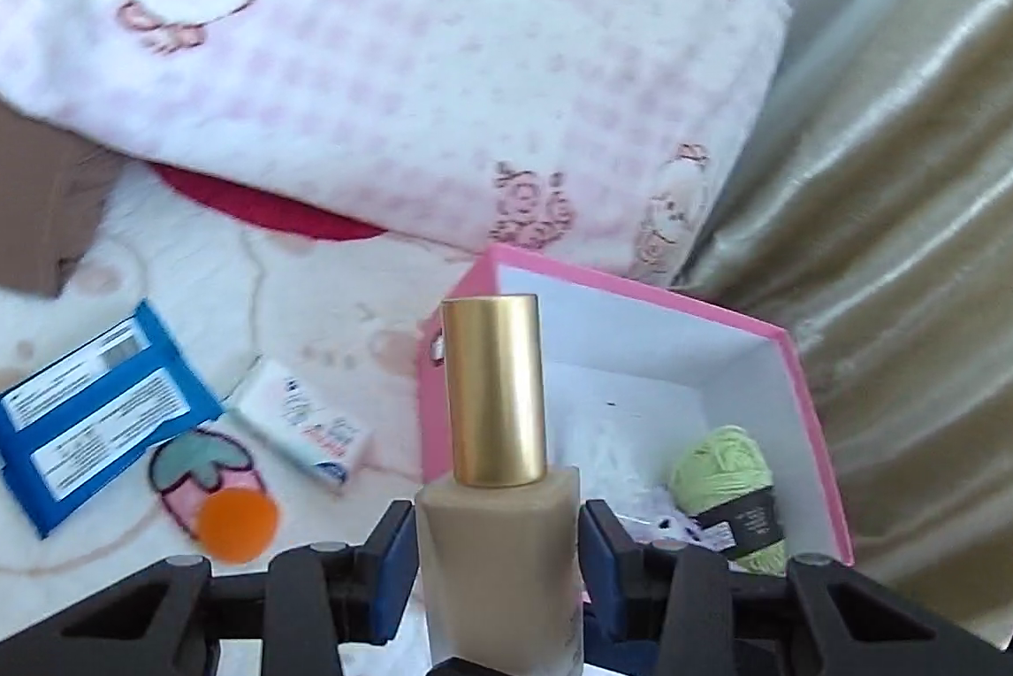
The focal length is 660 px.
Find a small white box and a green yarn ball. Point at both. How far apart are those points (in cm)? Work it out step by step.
Small white box: at (311, 428), depth ≈ 37.2 cm
Green yarn ball: at (731, 492), depth ≈ 45.2 cm
Gap across the image ≈ 28.3 cm
Depth gap = 45.2 − 37.2 = 8.0 cm
Total distance = √(gap across the image² + depth gap²) = √(28.3² + 8.0²) = 29.4 cm
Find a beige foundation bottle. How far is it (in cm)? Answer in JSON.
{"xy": [498, 554], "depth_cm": 13.6}
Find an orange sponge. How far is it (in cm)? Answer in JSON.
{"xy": [238, 523], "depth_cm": 31.3}
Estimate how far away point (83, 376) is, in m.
0.31
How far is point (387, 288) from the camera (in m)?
0.47
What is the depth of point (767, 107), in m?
0.72
